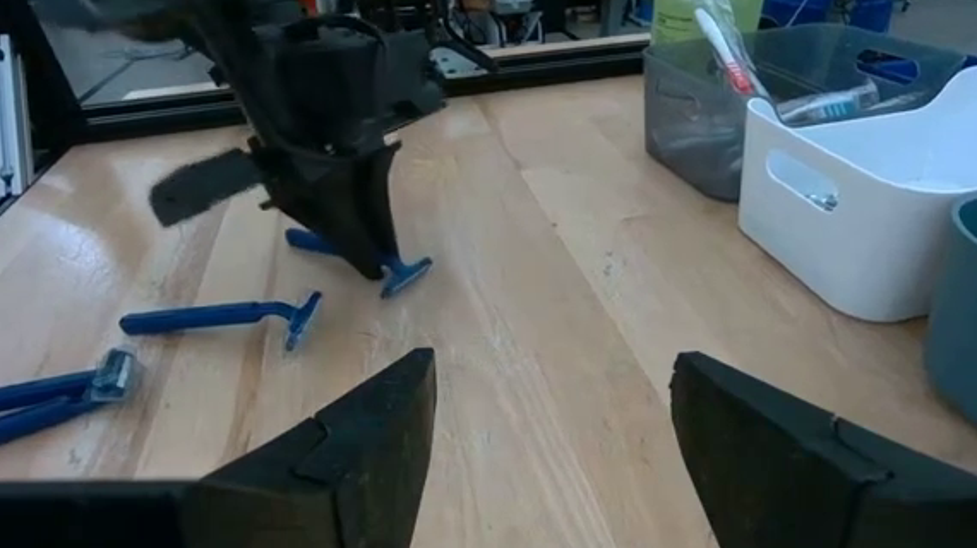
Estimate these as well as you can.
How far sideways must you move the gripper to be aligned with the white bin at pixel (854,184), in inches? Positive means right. 6
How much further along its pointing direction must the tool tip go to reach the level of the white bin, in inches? 7
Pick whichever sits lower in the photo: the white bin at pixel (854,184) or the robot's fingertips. the robot's fingertips
